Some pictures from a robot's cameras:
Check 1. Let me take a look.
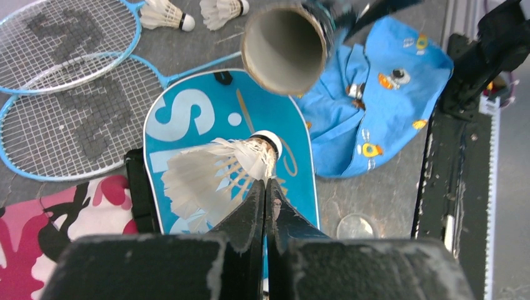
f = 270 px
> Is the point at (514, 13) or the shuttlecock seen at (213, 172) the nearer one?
the shuttlecock seen at (213, 172)
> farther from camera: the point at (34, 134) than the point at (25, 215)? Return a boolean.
true
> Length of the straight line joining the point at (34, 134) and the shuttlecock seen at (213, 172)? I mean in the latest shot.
around 15.0 inches
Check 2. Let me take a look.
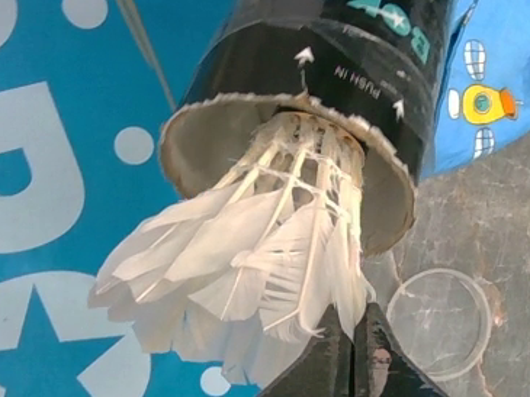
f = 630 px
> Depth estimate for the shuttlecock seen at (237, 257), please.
around 4.9 inches
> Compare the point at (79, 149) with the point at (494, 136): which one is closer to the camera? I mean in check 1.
the point at (79, 149)
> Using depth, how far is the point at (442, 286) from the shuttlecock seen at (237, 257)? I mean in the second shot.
around 10.5 inches
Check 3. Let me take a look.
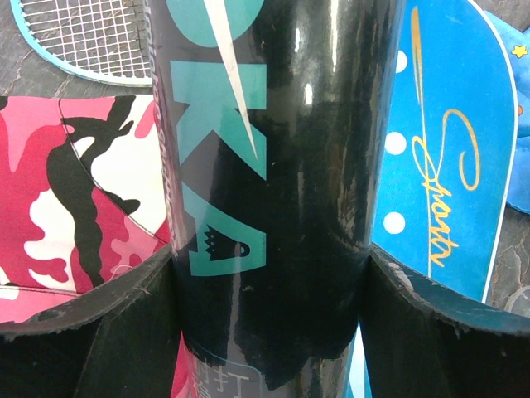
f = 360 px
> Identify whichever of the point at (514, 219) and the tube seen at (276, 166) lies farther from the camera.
the point at (514, 219)
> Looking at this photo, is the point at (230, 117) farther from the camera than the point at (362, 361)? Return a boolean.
false
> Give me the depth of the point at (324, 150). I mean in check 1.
around 17.1 inches
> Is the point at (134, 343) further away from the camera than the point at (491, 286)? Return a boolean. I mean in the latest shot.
false
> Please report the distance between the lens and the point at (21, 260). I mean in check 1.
around 12.0 inches
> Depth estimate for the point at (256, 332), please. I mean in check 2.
around 5.0 inches
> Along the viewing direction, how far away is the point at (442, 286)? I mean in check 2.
around 14.3 inches
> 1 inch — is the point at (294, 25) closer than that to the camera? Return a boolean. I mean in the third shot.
false
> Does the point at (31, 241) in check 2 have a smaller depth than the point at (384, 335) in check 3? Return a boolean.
false
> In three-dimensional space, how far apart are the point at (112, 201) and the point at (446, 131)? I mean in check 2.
around 7.0 inches
